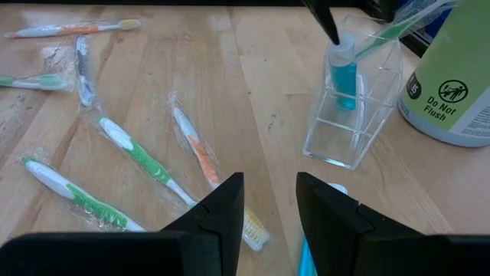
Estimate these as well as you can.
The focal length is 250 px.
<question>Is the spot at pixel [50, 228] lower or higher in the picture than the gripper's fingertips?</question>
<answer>The spot at pixel [50, 228] is lower in the picture.</answer>
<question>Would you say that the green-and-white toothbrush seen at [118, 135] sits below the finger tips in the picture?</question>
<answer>No.</answer>
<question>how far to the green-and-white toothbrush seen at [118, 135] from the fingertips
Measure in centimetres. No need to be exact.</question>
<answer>About 19 centimetres from the green-and-white toothbrush seen at [118, 135].</answer>
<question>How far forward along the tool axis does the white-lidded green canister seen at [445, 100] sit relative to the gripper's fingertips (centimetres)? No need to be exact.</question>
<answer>About 15 centimetres.</answer>
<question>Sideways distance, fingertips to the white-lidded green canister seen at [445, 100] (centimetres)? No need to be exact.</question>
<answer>Estimate: 19 centimetres to the right.</answer>
